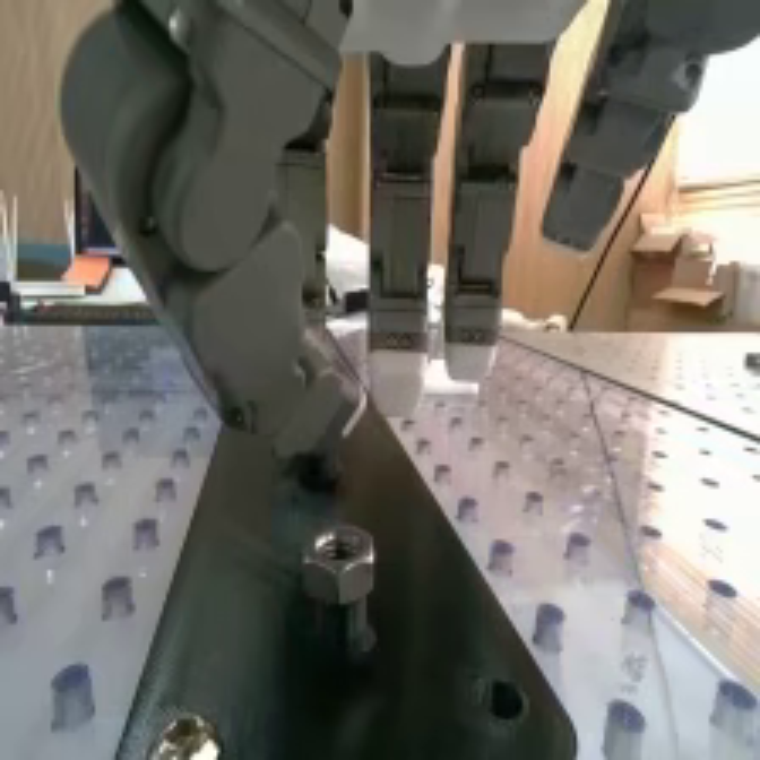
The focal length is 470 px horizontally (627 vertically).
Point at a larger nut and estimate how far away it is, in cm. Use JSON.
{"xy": [337, 564], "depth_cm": 8.1}
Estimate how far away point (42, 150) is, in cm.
242.3
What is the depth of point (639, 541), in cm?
13.8
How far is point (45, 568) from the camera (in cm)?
11.6
